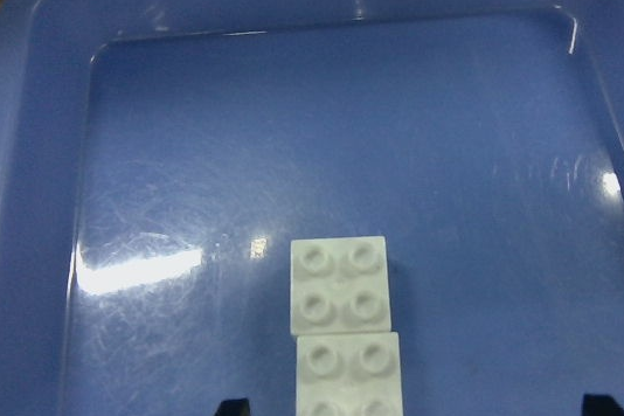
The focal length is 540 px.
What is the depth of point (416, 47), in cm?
24.1
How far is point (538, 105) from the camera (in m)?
0.23
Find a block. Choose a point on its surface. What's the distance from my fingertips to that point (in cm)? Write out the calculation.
Where the fingertips would meet: at (412, 409), depth ≈ 16.0 cm
Block: at (348, 380), depth ≈ 16.4 cm
Forward = object depth - fingertip depth = 16.4 - 16.0 = 0.4 cm
Right of the fingertips ≈ -1.9 cm
Down from the fingertips ≈ -0.7 cm
Total distance = √(forward² + right² + down²) = √(0.4² + (-1.9)² + (-0.7)²) = 2.1 cm
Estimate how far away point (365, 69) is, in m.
0.23
